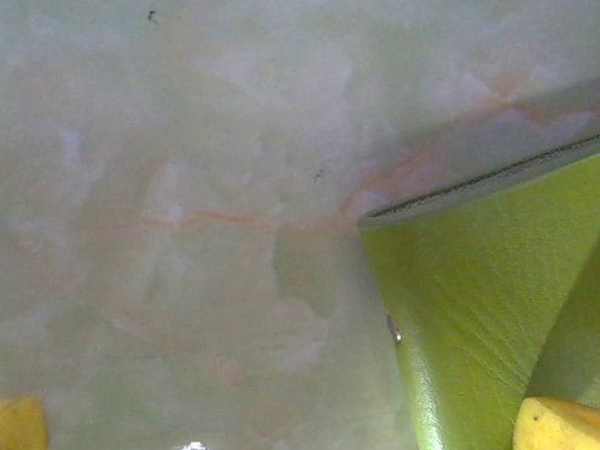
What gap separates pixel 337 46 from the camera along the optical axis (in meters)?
0.095

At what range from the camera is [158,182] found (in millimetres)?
91

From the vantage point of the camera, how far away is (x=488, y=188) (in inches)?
3.52

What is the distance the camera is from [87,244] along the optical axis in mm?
89

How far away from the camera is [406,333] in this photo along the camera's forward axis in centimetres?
8.9

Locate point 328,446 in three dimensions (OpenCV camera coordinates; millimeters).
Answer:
(6, 48, 101)

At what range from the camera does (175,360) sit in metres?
0.094

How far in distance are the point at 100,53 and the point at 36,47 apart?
0.011m

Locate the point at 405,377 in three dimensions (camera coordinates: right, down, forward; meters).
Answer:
(0.020, 0.030, 0.093)

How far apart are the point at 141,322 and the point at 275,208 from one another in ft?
0.116

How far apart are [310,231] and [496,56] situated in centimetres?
5.3

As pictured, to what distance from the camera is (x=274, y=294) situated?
9.7cm

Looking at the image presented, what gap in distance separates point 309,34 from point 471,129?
39mm

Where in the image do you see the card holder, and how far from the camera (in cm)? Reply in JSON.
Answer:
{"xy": [489, 304], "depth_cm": 8.9}

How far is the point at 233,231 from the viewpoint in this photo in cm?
9.4
